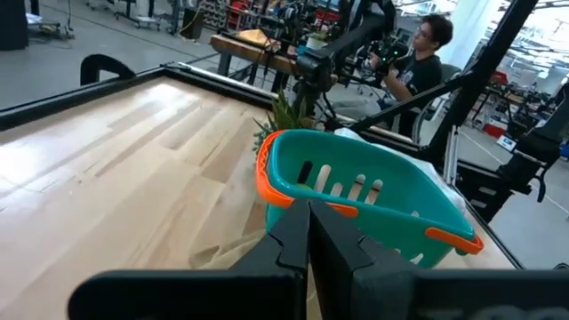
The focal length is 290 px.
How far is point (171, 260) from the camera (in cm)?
26.3
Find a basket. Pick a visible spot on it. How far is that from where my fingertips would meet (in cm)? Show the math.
Where the fingertips would meet: at (313, 212), depth ≈ 11.0 cm
Basket: at (410, 218), depth ≈ 24.8 cm
Forward = object depth − fingertip depth = 24.8 − 11.0 = 13.8 cm
Right of the fingertips ≈ 9.7 cm
Down from the fingertips ≈ 2.9 cm
Straight-line distance = √(forward² + right² + down²) = √(13.8² + 9.7² + 2.9²) = 17.1 cm
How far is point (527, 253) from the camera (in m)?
2.084
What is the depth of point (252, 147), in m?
0.519
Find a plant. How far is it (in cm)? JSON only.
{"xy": [285, 120], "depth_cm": 41.4}
